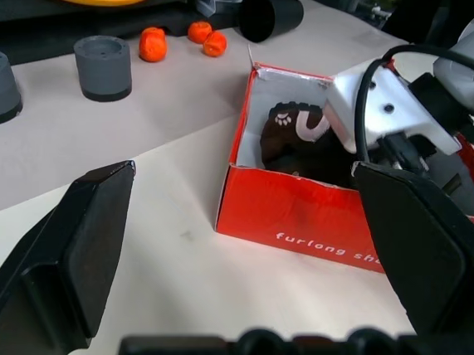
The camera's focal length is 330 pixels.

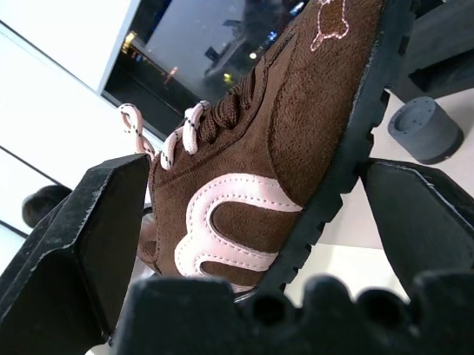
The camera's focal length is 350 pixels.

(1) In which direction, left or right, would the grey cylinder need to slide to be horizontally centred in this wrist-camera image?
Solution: left
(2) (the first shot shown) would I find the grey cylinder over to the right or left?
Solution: left
